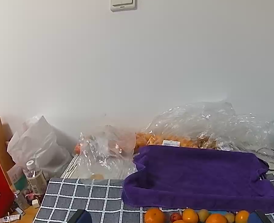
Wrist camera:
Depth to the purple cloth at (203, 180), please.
Around 42.5 cm.
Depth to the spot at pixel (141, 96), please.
Around 66.6 cm.
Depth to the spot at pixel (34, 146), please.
Around 58.3 cm.
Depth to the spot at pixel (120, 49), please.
Around 63.0 cm.
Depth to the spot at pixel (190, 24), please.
Around 57.4 cm.
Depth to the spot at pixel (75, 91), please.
Around 69.4 cm.
